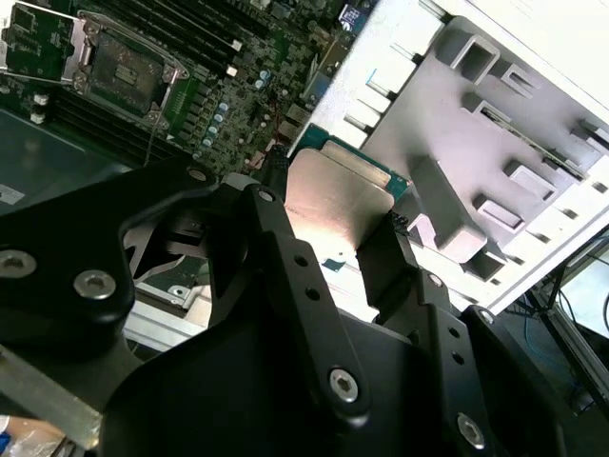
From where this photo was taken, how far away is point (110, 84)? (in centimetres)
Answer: 35.1
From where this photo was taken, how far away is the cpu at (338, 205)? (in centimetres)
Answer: 14.7
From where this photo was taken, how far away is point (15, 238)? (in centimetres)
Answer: 6.4
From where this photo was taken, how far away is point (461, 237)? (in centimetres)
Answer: 28.1
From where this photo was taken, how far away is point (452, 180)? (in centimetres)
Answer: 40.8
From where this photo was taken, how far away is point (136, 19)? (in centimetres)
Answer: 32.2
